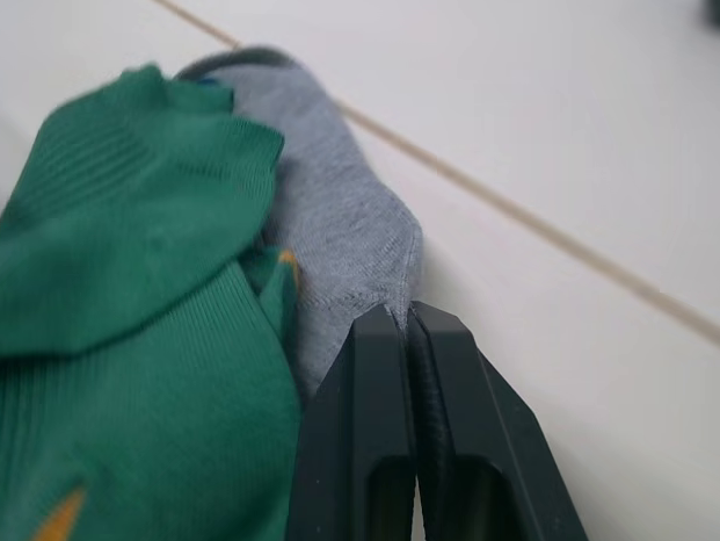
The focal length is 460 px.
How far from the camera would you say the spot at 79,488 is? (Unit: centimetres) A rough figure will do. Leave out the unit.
8
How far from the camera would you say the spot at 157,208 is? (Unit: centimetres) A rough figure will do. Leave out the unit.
14
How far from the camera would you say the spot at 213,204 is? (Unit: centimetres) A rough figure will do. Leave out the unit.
14
